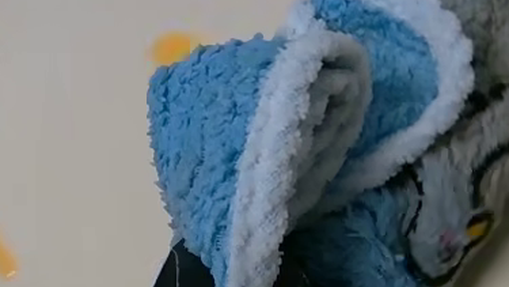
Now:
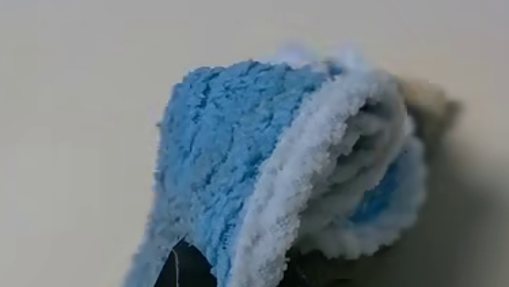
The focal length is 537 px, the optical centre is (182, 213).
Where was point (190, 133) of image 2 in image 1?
moved
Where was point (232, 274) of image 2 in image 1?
moved
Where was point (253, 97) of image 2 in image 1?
moved
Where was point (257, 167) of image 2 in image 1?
moved
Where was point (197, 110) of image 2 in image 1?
moved
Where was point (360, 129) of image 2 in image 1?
on the gripper
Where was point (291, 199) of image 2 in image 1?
moved
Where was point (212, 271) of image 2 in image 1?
on the gripper
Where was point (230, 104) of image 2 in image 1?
moved
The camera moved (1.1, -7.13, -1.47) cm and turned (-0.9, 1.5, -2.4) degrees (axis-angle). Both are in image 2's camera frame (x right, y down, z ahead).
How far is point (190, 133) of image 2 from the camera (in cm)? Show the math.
In image 1: it moved, so can't triangulate
Depth by eye ≈ 13.0 cm
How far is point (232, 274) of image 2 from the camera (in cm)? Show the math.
In image 1: it moved, so can't triangulate
Depth by eye ≈ 9.5 cm
